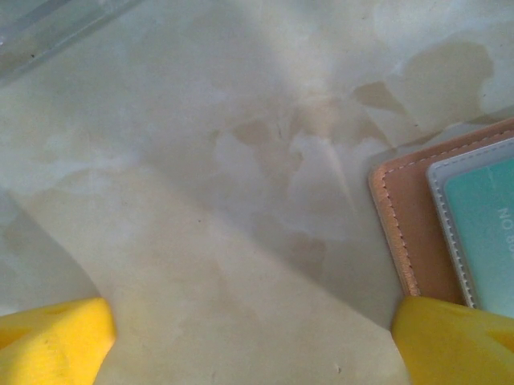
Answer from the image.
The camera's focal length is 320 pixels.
* **the teal credit card at pixel (471,184) distance along gripper axis:** 0.7 cm.
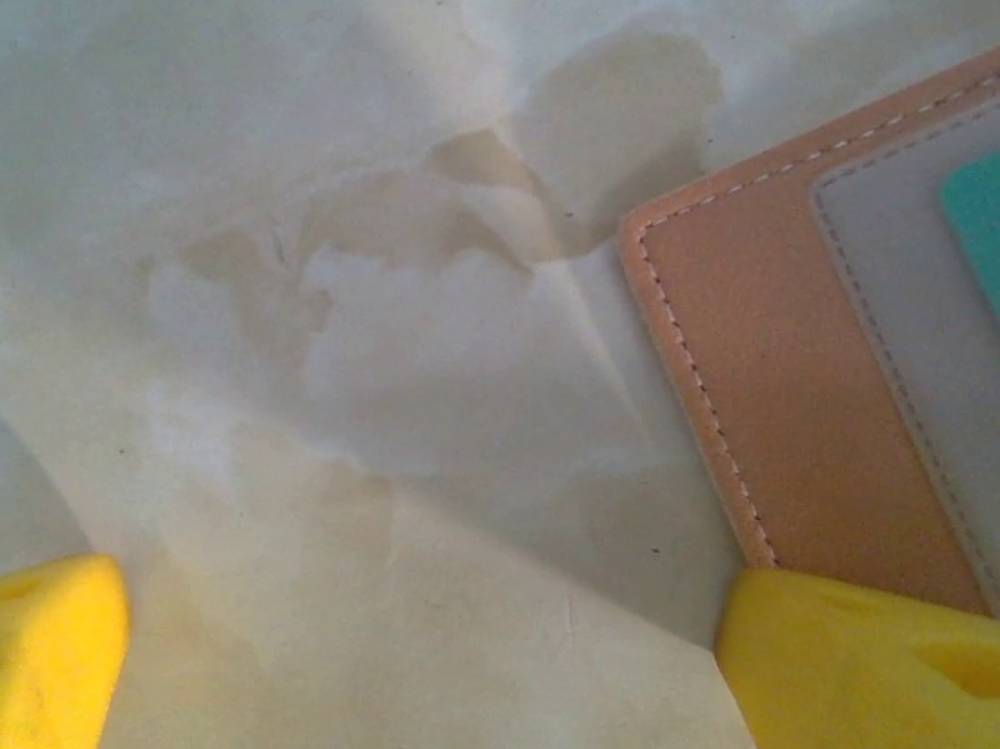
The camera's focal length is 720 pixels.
* **the teal credit card at pixel (979,197) distance along gripper axis:** 1.6 cm.
